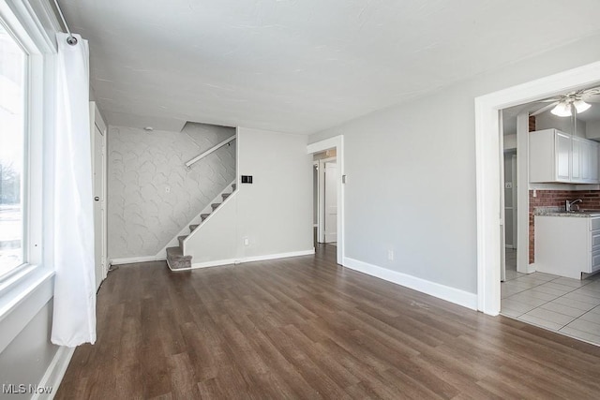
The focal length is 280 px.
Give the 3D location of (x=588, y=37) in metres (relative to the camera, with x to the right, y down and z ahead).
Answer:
(2.21, -1.25, 2.16)

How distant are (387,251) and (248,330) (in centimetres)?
228

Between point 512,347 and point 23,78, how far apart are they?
12.4 ft

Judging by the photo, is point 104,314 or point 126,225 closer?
point 104,314

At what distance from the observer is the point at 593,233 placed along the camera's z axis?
4.04 metres

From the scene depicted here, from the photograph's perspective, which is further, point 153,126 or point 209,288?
point 153,126

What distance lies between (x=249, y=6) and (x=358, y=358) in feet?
8.26

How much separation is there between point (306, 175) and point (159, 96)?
3.02 metres

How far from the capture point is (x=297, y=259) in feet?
17.3

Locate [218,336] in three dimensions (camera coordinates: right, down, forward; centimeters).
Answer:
(-69, 116, 239)

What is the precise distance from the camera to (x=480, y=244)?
2.84m

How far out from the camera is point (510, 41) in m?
2.24

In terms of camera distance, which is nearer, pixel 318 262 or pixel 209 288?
pixel 209 288

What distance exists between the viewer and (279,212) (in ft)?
17.9

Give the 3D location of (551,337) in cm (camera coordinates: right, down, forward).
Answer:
(207, 113, 232)

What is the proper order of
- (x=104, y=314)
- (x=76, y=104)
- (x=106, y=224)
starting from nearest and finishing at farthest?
1. (x=76, y=104)
2. (x=104, y=314)
3. (x=106, y=224)

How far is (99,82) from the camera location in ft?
9.89

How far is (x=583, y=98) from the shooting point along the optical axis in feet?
11.6

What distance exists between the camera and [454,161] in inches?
123

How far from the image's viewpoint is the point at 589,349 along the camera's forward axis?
2131 millimetres

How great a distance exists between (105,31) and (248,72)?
1.17 meters

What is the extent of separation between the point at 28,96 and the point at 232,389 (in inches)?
83.8

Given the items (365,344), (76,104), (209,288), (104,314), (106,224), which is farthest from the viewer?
(106,224)
